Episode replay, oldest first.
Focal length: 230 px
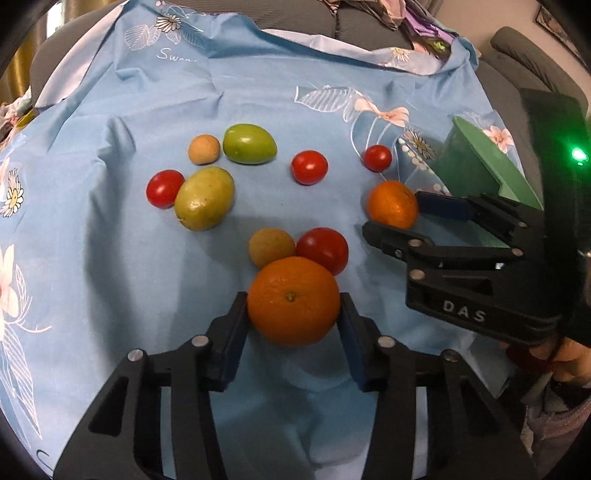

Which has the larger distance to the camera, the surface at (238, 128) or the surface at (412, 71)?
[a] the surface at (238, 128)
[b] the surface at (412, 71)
b
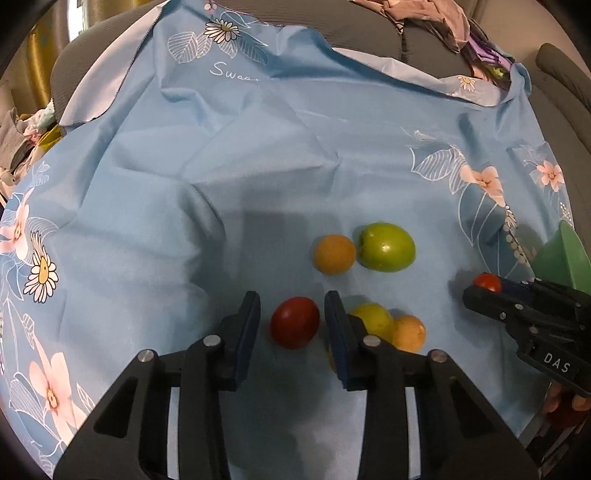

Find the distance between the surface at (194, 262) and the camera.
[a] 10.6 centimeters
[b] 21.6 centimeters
a
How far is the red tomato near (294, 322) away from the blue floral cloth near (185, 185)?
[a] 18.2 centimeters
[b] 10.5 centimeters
b
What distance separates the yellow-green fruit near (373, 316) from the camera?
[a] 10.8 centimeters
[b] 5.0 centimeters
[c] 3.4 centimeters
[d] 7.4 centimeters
a
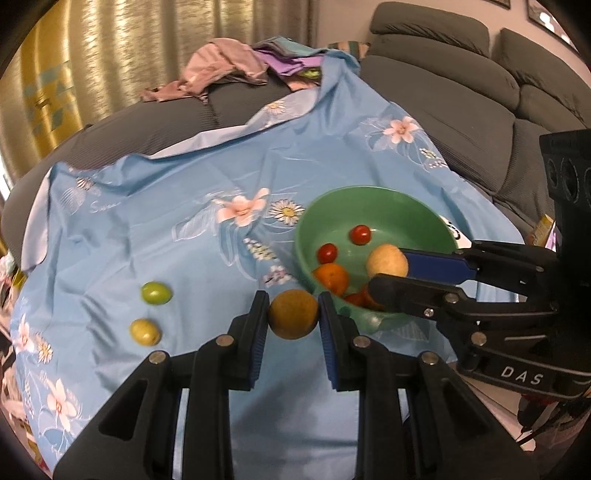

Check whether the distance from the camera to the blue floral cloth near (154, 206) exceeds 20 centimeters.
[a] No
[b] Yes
b
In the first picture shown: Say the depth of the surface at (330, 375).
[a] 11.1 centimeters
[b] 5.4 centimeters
a
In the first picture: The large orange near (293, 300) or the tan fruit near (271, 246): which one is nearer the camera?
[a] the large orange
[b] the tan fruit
a
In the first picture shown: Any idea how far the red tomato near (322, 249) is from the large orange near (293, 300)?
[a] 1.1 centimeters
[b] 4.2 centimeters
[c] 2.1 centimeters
b
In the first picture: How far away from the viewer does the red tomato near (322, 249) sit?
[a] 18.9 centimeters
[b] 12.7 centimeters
b
